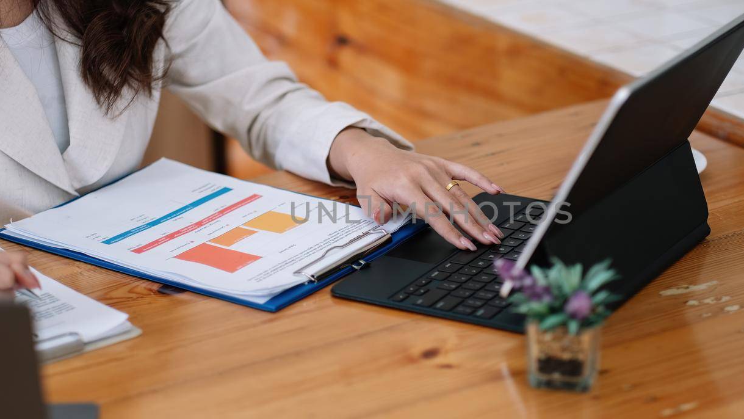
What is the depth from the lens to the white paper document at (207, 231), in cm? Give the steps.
Edge pixels: (6, 231), (407, 218)
Actual size across the line of sight ≈ 37.8 cm
Apparent size = sqrt((407 - 6)^2 + (231 - 218)^2) = 401 px
Focal length ≈ 2120 px
Distance = focal length * actual size / apparent size = 2120 * 37.8 / 401 = 199.8 cm
